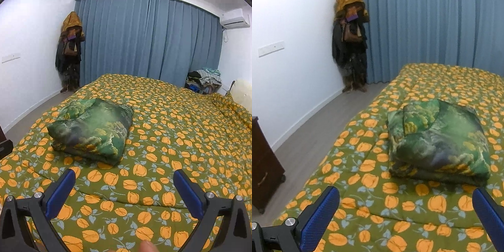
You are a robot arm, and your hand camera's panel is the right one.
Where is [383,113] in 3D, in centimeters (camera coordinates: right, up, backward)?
(2.3, 5.0, -63.4)

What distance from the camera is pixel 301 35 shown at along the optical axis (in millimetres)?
1495

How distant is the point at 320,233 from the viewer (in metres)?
0.073

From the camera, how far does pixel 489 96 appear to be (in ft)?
2.464

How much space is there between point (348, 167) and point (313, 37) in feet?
6.409

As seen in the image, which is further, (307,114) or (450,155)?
(307,114)

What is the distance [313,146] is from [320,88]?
974mm

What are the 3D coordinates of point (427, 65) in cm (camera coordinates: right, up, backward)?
(45.6, 60.3, -139.1)

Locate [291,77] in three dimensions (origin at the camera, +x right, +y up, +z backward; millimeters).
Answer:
(-1012, 575, -1539)

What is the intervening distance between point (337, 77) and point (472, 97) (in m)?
2.026

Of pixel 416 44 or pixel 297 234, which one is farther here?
pixel 416 44

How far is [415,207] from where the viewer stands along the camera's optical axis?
273 mm

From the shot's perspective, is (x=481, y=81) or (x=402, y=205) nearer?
(x=402, y=205)

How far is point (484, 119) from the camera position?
52.9 cm

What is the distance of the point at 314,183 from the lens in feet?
1.261

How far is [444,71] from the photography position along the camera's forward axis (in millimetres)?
1229

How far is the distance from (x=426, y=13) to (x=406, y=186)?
2303mm

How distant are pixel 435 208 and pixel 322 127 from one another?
1582mm

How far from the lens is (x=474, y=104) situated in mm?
660

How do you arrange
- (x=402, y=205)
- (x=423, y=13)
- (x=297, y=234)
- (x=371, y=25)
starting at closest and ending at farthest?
(x=297, y=234), (x=402, y=205), (x=423, y=13), (x=371, y=25)

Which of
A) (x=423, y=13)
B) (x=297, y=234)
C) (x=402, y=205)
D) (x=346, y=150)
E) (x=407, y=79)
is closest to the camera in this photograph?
(x=297, y=234)

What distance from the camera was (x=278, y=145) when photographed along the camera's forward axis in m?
1.442

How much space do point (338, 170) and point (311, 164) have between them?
0.909 metres
